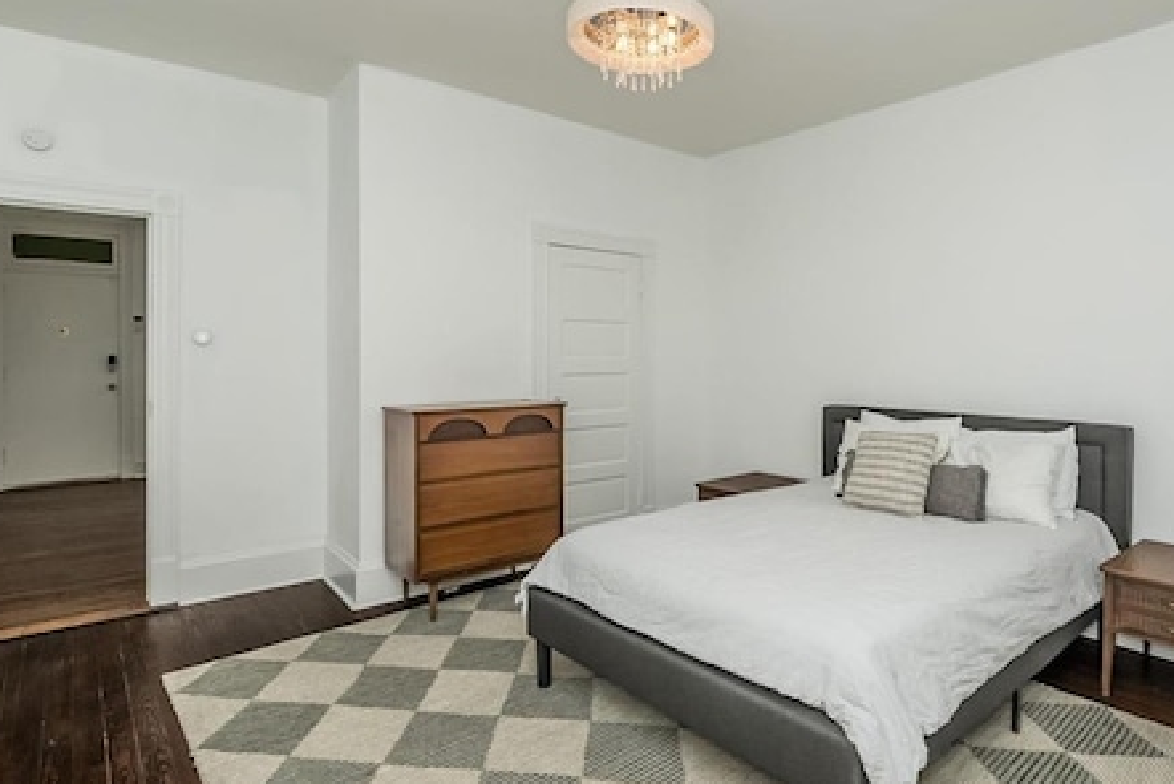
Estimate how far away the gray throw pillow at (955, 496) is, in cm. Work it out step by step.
Endpoints: (926, 492), (986, 492)
Physical size ≈ 25.9 cm
Size in pixels = 986 - 926 = 60 px
Focal length ≈ 720 px
Distance from the camera = focal length × physical size / size in pixels = 720 × 25.9 / 60 = 310.8 cm
